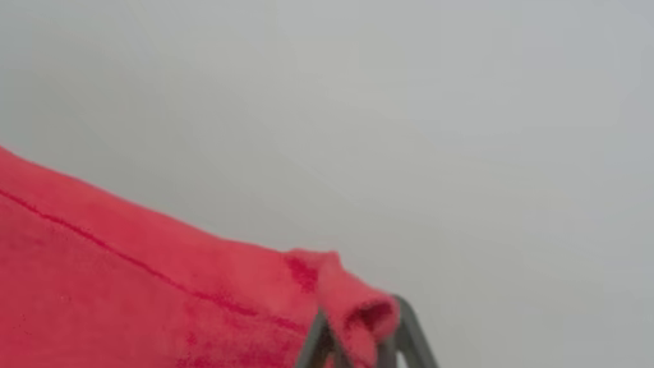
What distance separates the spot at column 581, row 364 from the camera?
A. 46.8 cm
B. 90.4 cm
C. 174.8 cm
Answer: A. 46.8 cm
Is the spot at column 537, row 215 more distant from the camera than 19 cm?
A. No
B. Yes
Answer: B. Yes
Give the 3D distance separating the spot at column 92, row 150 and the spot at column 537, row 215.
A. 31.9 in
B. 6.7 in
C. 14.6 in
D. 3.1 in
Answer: C. 14.6 in
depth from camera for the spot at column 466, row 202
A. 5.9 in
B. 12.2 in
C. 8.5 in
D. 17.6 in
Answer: D. 17.6 in
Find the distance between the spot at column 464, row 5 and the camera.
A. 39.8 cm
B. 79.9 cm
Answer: A. 39.8 cm
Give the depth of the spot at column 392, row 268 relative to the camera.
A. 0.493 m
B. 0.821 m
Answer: A. 0.493 m
